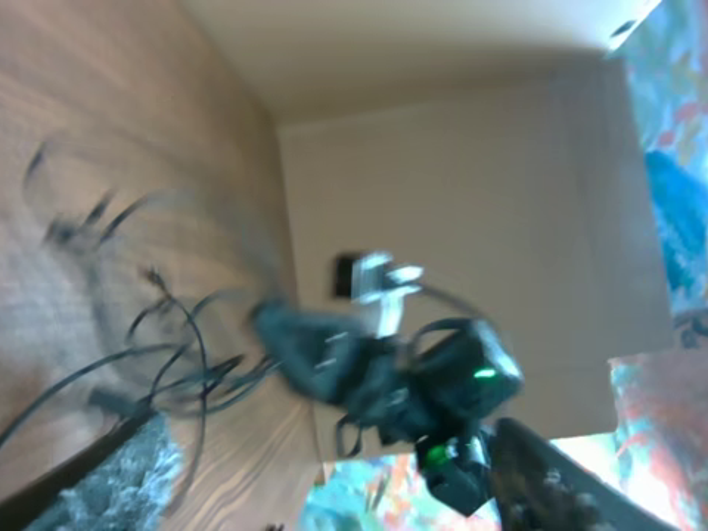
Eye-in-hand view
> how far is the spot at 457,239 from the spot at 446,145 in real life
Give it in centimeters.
It's about 21.2 cm.
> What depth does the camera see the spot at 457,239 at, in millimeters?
Somewhere near 1068 mm.
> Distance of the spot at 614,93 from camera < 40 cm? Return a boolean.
false
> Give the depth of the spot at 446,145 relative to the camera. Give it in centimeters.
Roughly 107.3 cm from the viewpoint.
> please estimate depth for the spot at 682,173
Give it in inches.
It's about 96.5 in away.
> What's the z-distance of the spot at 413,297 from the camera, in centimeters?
It's roughly 107.3 cm from the lens.
